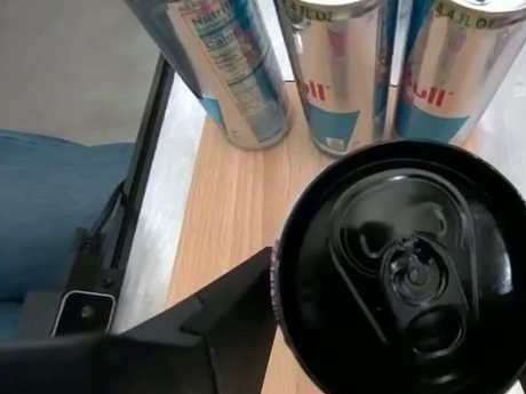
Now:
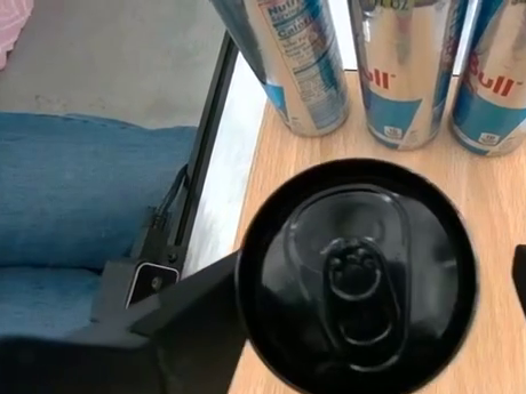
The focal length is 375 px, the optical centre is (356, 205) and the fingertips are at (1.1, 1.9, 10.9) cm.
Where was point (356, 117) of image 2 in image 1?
[299, 128]
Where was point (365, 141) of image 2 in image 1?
[309, 152]
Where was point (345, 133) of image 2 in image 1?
[289, 145]
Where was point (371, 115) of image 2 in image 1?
[312, 127]
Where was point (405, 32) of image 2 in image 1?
[337, 44]
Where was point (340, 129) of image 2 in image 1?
[283, 141]
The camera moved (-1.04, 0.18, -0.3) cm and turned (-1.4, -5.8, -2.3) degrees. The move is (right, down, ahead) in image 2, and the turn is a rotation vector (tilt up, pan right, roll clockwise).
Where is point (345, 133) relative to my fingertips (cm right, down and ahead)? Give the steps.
In image 1: (289, 145)
Lens distortion: small
With the camera's turn undone = (289, 145) rotated by (1.4, 5.8, 2.3) degrees = (330, 135)
Parallax in x = 330 - 345 = -15 px
Pixels from centre = 330 - 356 = -26 px
Depth = (focal length × move right - pixels from centre × move ahead) / parallax = (375 × (-1.04) - (-26) × (-0.3)) / (-15) = (-390 - 7.8) / (-15) = -397.8 / (-15) = 26.5 cm
Right of the camera = (x - centre x) × depth / focal length = (345 - 356) × 26.5 / 375 = -0.8 cm
Down from the camera = (y - centre y) × depth / focal length = (133 - 205) × 26.5 / 375 = -5.1 cm
Offset = (right, down, depth) - fingertips = (-0.8, -5.1, 26.5) - (1.1, 1.9, 10.9) = (-1.9, -7.0, 15.6) cm
Between the fingers? no
